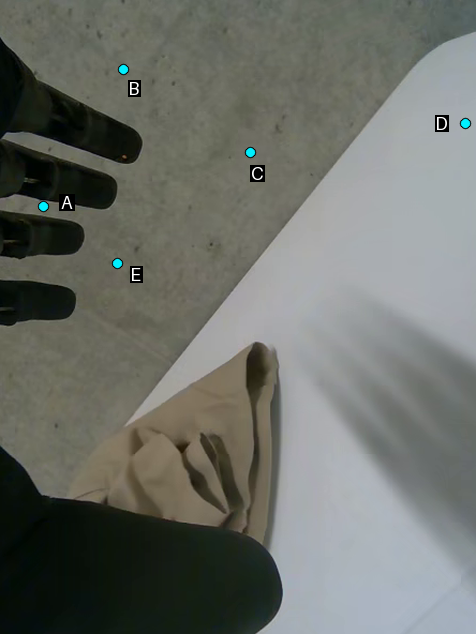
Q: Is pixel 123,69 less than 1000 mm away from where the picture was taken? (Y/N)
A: Y
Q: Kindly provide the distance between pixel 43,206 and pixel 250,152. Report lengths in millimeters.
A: 317 mm
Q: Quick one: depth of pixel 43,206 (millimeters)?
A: 608 mm
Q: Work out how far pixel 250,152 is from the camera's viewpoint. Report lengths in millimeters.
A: 648 mm
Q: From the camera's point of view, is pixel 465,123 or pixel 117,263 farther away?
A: pixel 117,263
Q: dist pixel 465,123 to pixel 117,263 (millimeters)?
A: 508 mm
